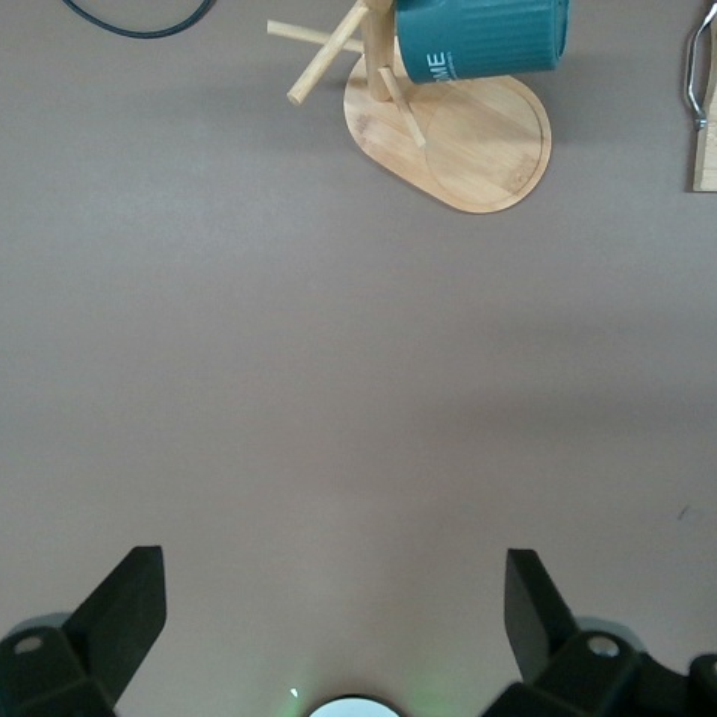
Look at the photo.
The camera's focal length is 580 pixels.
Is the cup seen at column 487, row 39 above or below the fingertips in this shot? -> above
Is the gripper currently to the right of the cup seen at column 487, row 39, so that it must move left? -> no
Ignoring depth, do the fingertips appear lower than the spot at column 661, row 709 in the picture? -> no
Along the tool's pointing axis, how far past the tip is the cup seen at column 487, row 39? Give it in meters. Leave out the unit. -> 0.219
